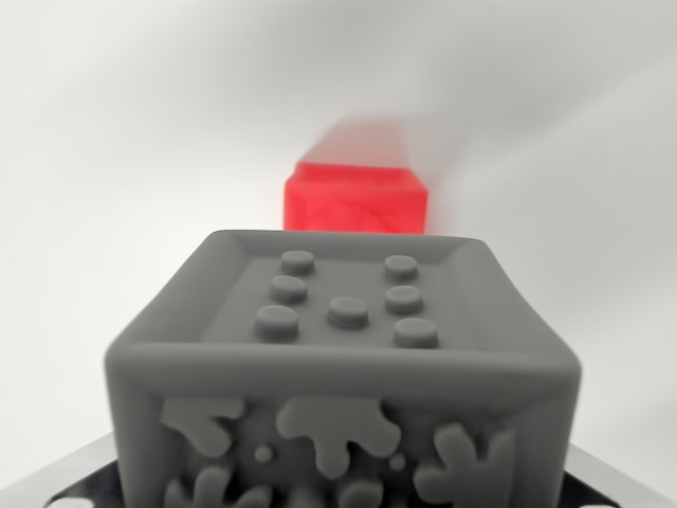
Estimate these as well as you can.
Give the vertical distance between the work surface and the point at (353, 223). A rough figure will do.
Its height is 5 cm.
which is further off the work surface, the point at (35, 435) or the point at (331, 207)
It's the point at (331, 207).
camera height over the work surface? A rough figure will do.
It's 25 cm up.
